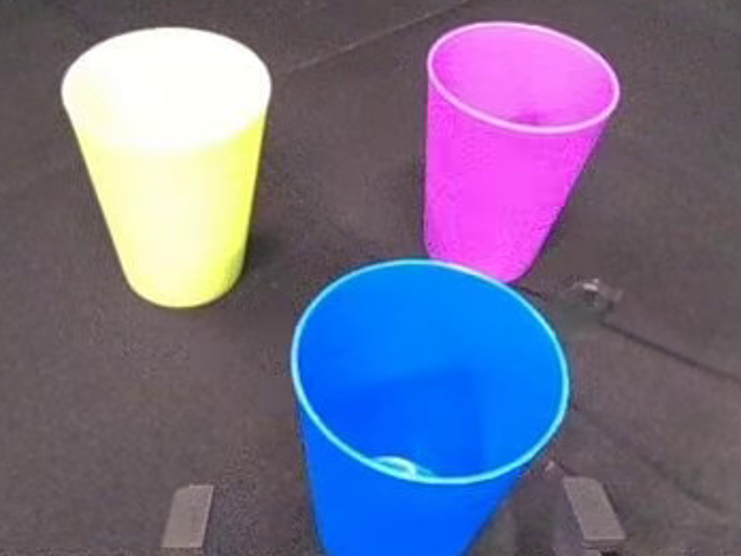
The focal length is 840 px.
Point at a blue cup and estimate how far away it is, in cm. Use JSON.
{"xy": [422, 420], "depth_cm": 25.4}
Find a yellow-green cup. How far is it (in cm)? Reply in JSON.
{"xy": [171, 167], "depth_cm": 24.3}
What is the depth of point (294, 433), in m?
0.272
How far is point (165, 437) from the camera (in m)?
0.267
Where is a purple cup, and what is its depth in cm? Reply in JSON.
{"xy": [516, 145], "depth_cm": 26.4}
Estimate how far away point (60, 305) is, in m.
0.301
